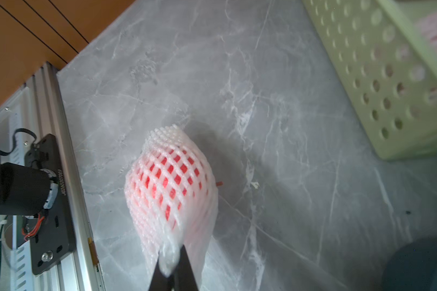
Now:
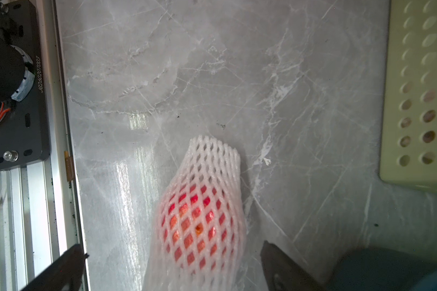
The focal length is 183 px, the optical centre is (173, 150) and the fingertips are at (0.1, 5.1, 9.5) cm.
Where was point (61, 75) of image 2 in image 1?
[78, 176]
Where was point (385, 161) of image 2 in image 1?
[373, 139]
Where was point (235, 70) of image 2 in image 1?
[200, 118]
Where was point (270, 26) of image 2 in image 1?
[216, 73]
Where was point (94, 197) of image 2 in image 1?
[114, 273]
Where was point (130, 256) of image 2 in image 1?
out of view
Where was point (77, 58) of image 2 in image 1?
[85, 159]
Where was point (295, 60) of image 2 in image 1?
[246, 88]
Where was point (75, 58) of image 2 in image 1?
[84, 159]
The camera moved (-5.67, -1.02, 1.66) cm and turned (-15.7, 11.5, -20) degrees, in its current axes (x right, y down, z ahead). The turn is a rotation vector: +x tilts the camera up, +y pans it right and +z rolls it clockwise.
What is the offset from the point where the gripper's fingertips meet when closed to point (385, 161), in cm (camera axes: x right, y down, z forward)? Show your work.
Match in image 1: (373, 139)
Lens distortion: small
With the camera's turn undone = (373, 139) rotated by (15.7, -11.5, 20) degrees = (308, 148)
Parallax in x = 308 - 385 = -77 px
Pixels from centre = 308 - 173 = 135 px
Depth = (focal length * move right - pixels from centre * move ahead) / parallax = (183 * (-5.67) - 135 * 1.66) / (-77) = (-1037.61 - 224.1) / (-77) = -1261.71 / (-77) = 16.4 cm
Right of the camera = (x - centre x) * depth / focal length = (385 - 173) * 16.4 / 183 = 19.0 cm
Down from the camera = (y - centre y) * depth / focal length = (161 - 150) * 16.4 / 183 = 1.0 cm
From the fingertips = (right, down, depth) - fingertips = (19.0, 1.0, 16.4) - (0.1, 5.1, 9.5) = (18.9, -4.1, 6.9) cm
Would closing now pinch that exact spot? no
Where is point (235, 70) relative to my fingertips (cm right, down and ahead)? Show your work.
Match in image 1: (200, 118)
Lens distortion: small
With the camera's turn undone = (200, 118) rotated by (15.7, -11.5, 20) degrees = (183, 70)
Parallax in x = 183 - 235 = -52 px
Pixels from centre = 183 - 173 = 10 px
Depth = (focal length * move right - pixels from centre * move ahead) / parallax = (183 * (-5.67) - 10 * 1.66) / (-52) = (-1037.61 - 16.6) / (-52) = -1054.21 / (-52) = 20.3 cm
Right of the camera: about 7.0 cm
Down from the camera: about -8.3 cm
From the fingertips = (right, down, depth) - fingertips = (7.0, -8.3, 20.3) - (0.1, 5.1, 9.5) = (6.9, -13.4, 10.8) cm
Would closing now pinch that exact spot? no
